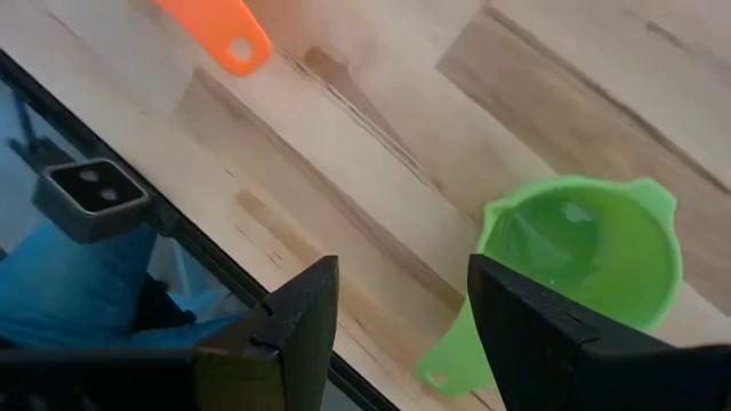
Q1. If the green cup at <583, 257> is tapped gently on its right side as the camera sees it, so it shifts a bit, are the green handle at <448, 360> and the green cup at <583, 257> further apart or closer together afterwards?
A: closer together
B: further apart
A1. A

Q2. Which side of the green cup at <583, 257> is the green handle at <448, 360> not on, left or right?
A: right
B: left
A2. A

